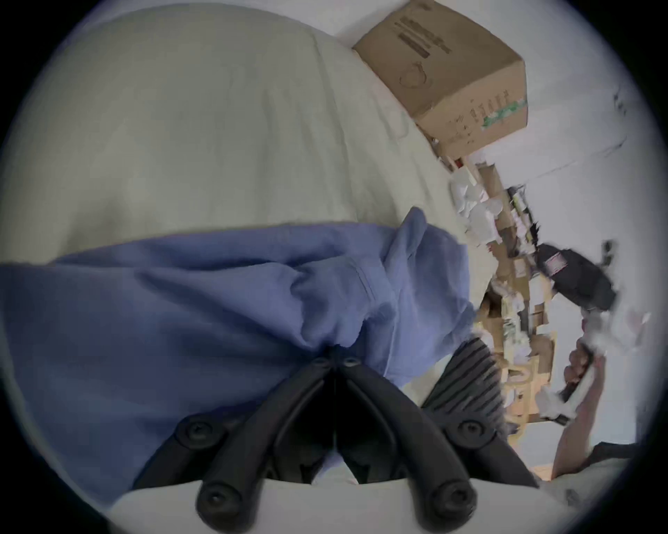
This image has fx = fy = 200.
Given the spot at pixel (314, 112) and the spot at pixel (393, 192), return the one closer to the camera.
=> spot at pixel (314, 112)
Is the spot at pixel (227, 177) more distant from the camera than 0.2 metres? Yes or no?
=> No.
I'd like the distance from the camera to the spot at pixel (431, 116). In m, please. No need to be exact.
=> 0.48
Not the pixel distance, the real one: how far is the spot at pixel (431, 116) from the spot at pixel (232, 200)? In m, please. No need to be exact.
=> 0.72
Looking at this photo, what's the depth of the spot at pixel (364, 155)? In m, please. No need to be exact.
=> 0.21
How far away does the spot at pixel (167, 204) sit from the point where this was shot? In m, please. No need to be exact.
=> 0.08
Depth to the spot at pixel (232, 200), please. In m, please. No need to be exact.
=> 0.10
